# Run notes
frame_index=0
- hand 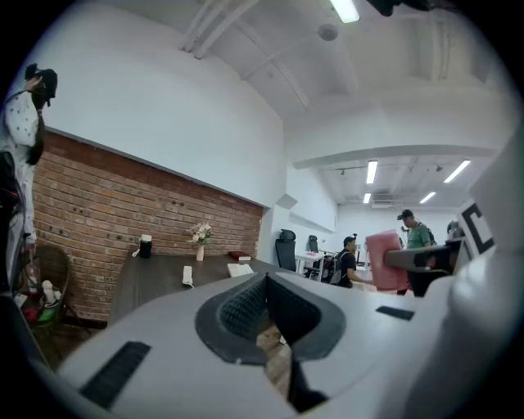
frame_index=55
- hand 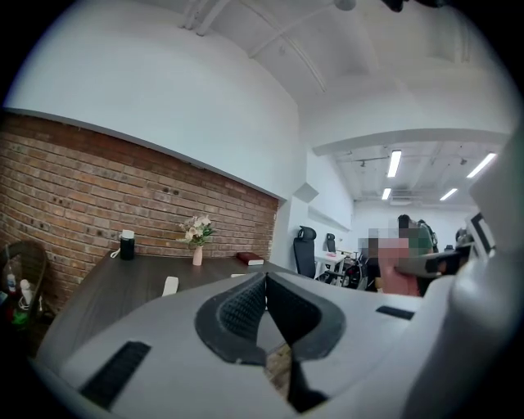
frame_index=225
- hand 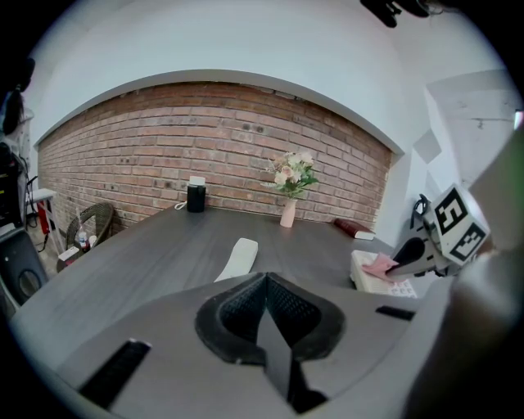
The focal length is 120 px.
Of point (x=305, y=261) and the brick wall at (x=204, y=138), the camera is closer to point (x=305, y=261).
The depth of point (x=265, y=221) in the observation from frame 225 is 58cm.
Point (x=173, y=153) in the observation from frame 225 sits 53cm from the camera.
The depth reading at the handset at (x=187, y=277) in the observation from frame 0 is 56cm.
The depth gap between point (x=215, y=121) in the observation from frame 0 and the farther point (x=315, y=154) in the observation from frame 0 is 49cm.
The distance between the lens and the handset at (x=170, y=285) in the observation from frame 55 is 36cm.
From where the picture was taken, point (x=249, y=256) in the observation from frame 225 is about 24cm away.
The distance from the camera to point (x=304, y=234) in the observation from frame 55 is 129cm.
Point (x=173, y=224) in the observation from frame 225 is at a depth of 36cm.
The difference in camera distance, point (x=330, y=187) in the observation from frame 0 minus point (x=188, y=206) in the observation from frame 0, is 329cm.
